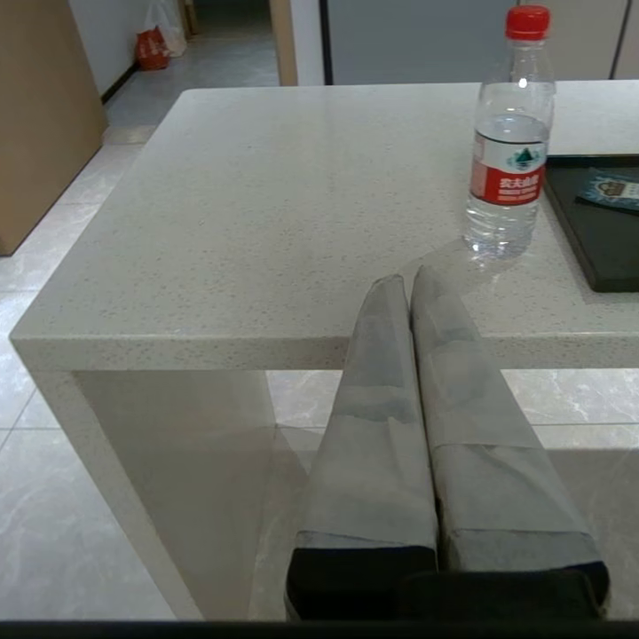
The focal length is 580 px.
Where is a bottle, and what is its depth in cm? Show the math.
Location: (517, 90)
Edges: (475, 125), (549, 136)
Apparent size = √((549 - 475)² + (136 - 125)²) = 75 px
Real size ≈ 6.0 cm
Depth = focal length · real size / apparent size = 580 · 6.0 / 75 = 46.4 cm
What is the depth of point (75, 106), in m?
2.740
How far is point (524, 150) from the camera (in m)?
0.472
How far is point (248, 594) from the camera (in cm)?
116.1
